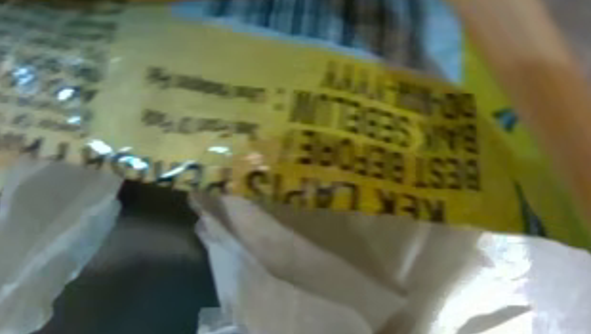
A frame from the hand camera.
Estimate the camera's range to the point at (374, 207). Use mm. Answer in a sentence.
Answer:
Along the camera's viewing axis, the point at (374, 207) is 61 millimeters out.
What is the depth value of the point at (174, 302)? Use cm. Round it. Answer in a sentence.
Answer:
Measured from the camera, the point at (174, 302) is 12 centimeters away.
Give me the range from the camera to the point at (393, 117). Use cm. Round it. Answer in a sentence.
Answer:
Measured from the camera, the point at (393, 117) is 7 centimeters away.
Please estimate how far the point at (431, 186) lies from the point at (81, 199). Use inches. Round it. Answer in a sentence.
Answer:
The distance of the point at (431, 186) from the point at (81, 199) is about 2 inches.
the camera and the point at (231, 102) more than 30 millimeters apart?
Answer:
Yes
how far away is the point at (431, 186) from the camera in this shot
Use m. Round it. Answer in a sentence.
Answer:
From the lens, the point at (431, 186) is about 0.06 meters away.
